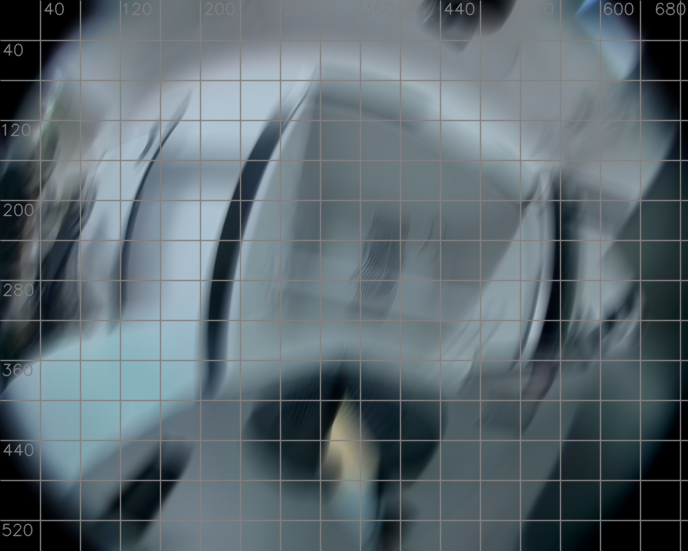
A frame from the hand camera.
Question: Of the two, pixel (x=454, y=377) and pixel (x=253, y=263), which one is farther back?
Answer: It's pixel (x=454, y=377).

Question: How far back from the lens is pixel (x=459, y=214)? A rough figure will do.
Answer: Somewhere near 28 centimeters.

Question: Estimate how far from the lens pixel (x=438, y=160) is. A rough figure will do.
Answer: It's roughly 18 centimeters from the lens.

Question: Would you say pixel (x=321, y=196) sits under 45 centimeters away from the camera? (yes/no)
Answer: yes

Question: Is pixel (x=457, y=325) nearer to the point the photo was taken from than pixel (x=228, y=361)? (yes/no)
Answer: no

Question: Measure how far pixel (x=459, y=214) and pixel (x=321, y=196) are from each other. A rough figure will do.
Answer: Just about 29 centimeters.

